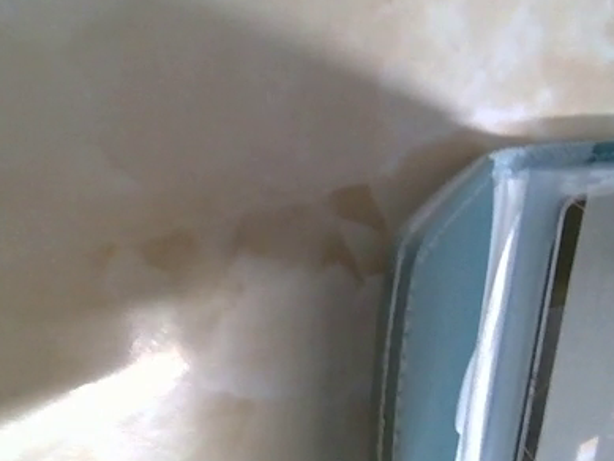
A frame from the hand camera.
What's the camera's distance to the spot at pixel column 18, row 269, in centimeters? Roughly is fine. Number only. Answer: 9
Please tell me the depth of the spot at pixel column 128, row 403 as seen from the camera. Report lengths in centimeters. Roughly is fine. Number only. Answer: 11
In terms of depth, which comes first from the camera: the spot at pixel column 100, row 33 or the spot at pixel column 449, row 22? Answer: spot at pixel column 100, row 33
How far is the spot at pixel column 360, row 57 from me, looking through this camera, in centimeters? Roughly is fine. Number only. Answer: 11
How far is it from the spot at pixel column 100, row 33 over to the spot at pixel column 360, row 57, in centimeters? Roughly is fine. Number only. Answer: 4
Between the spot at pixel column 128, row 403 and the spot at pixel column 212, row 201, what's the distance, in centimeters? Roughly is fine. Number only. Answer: 4
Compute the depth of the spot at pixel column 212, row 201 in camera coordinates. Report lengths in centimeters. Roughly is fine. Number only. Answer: 11
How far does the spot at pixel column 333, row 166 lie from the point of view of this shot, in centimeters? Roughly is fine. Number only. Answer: 12
